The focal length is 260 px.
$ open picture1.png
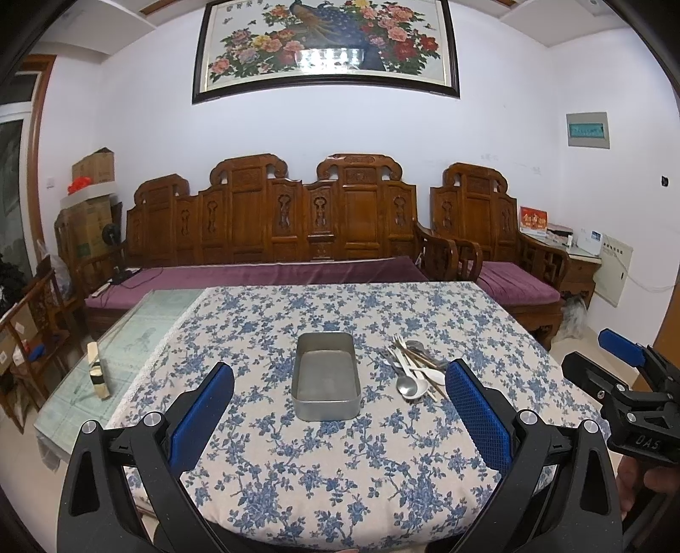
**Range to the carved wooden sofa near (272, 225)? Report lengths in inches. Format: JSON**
{"value_in": 60.2}

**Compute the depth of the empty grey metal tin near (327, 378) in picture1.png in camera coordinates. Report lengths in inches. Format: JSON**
{"value_in": 20.6}

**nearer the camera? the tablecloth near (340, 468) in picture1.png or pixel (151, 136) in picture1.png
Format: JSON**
{"value": "tablecloth near (340, 468) in picture1.png"}

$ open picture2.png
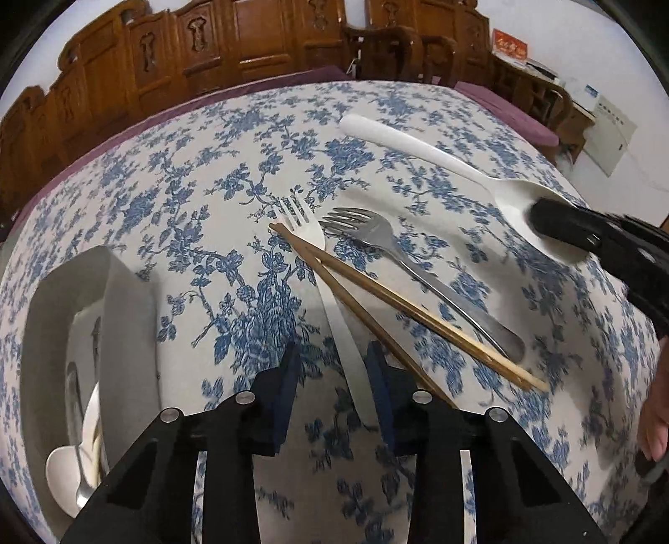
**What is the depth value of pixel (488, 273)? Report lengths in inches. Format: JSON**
{"value_in": 6.6}

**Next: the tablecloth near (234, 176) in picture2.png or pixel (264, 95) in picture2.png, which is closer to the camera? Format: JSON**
{"value": "tablecloth near (234, 176) in picture2.png"}

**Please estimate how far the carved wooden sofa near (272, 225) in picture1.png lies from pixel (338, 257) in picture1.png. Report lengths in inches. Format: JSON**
{"value_in": 17.9}

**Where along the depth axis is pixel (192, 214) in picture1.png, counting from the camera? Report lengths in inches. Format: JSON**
{"value_in": 58.8}

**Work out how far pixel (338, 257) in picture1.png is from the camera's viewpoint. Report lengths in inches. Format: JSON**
{"value_in": 61.8}

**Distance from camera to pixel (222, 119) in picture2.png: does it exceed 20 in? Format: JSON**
{"value": false}

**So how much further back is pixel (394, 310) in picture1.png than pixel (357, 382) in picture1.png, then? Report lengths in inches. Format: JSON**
{"value_in": 11.5}

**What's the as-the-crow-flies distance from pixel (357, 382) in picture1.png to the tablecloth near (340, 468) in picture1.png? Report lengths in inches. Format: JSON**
{"value_in": 7.3}

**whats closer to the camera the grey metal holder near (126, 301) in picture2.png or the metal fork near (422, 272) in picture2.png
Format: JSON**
{"value": "grey metal holder"}

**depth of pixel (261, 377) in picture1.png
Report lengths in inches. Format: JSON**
{"value_in": 20.6}

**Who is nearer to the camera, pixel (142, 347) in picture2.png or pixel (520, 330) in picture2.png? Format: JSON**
{"value": "pixel (142, 347) in picture2.png"}

